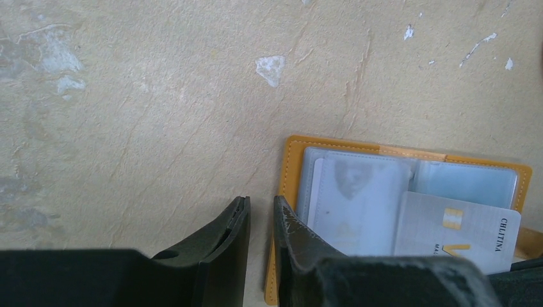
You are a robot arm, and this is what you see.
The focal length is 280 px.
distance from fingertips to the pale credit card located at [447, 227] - 10.2 centimetres
